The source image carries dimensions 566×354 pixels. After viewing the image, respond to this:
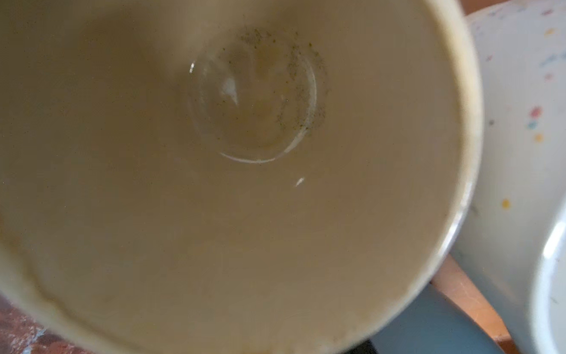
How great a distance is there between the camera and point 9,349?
0.184m

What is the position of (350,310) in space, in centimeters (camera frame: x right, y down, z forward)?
(1.3, 2.3, 5.6)

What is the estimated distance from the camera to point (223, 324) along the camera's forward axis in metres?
0.061

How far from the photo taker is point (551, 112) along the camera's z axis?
2.01 inches

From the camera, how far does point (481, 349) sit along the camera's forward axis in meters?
0.119

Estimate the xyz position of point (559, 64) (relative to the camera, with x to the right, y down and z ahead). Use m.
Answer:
(0.054, -0.021, 0.053)

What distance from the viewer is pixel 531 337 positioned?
0.189 feet

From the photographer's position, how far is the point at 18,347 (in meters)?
0.184

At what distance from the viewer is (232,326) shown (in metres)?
0.061

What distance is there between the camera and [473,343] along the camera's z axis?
0.121m

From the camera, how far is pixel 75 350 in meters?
0.186
